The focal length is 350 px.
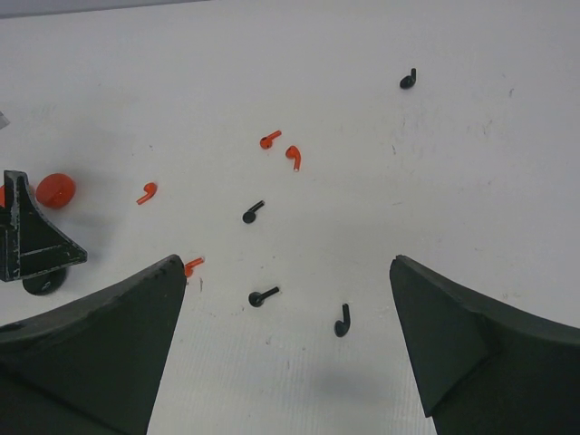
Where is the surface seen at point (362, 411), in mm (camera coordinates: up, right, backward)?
(-169, 63, -308)

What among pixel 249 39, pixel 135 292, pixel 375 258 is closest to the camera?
pixel 135 292

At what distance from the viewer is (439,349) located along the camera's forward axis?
102mm

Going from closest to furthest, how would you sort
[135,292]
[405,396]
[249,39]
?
[135,292] → [405,396] → [249,39]

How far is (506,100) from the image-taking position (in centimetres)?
40.0

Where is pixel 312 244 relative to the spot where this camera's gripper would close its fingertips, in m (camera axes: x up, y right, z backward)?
(-0.008, 0.024, -0.230)

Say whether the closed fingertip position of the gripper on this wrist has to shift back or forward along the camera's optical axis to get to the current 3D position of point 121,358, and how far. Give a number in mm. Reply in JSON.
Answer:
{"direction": "back", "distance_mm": 56}

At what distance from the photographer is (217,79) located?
0.505 meters

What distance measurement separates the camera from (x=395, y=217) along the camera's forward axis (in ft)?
1.220

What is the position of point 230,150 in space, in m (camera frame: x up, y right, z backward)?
(0.088, -0.077, -0.450)

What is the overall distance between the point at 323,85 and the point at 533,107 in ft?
0.799

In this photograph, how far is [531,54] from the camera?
0.416m

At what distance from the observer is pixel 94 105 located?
53.8 centimetres

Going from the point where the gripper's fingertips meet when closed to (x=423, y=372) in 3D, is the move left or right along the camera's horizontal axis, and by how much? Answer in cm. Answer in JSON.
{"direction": "right", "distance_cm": 4.5}

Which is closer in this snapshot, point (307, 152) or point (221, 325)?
point (221, 325)

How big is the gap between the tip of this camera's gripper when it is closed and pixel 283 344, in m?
0.221

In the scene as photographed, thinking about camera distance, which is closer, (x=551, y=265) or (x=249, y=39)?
(x=551, y=265)

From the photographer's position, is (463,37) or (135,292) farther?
(463,37)

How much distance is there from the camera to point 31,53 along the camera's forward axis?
2.064ft

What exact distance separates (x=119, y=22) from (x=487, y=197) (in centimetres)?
64.7

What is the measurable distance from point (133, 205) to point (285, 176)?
19.8cm

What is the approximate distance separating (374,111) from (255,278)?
24.6 centimetres

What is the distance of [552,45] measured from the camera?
1.362 ft

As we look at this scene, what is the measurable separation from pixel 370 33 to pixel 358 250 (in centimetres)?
31.3

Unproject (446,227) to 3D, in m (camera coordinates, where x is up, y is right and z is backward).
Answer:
(-0.007, 0.158, -0.357)

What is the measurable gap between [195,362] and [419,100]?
1.273 ft

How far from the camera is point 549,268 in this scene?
0.323m
